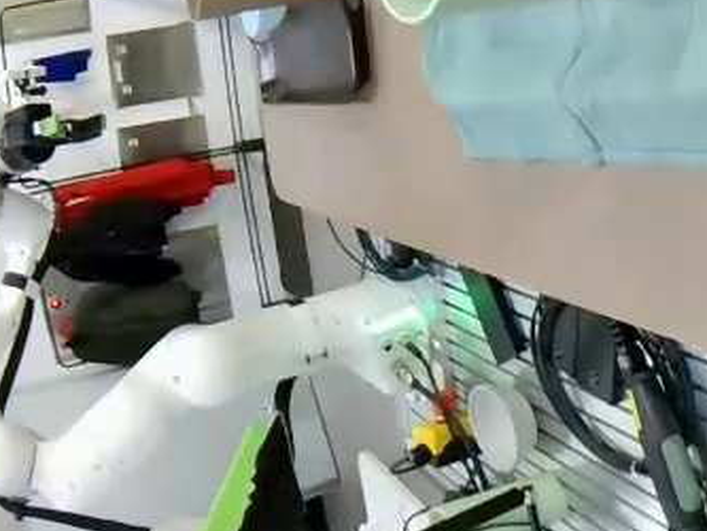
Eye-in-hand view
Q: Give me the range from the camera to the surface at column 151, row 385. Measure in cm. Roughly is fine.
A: 103cm
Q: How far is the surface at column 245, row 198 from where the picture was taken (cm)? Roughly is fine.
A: 466cm
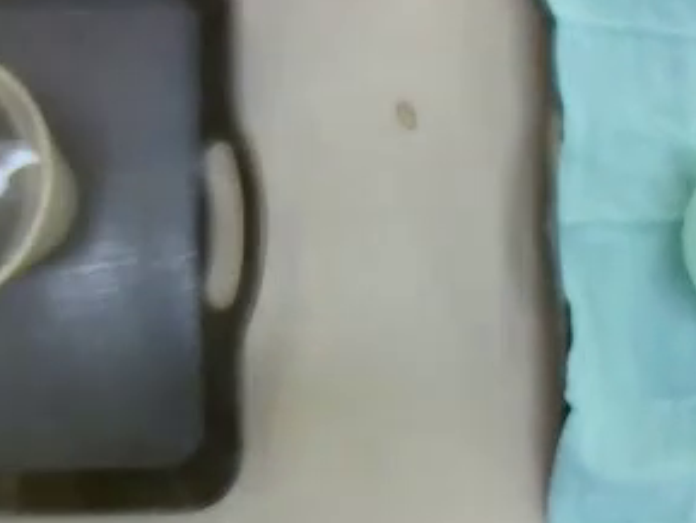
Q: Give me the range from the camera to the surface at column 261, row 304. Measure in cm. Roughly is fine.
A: 46cm
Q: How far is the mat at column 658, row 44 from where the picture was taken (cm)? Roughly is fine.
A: 46cm
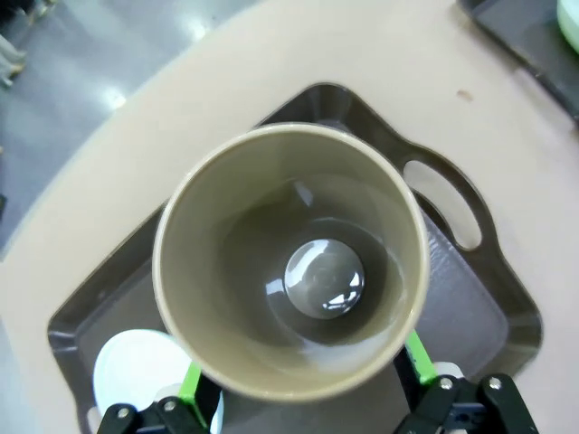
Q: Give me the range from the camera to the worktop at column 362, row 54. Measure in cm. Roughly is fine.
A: 29cm
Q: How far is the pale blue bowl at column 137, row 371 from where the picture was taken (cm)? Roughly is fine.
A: 23cm
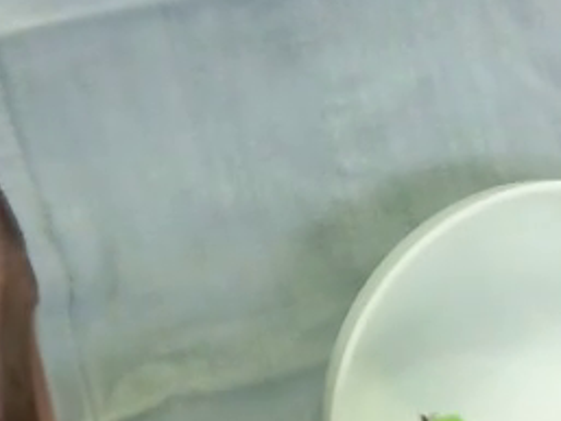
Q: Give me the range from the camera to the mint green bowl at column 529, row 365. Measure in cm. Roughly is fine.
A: 21cm
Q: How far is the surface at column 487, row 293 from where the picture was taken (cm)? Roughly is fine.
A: 21cm
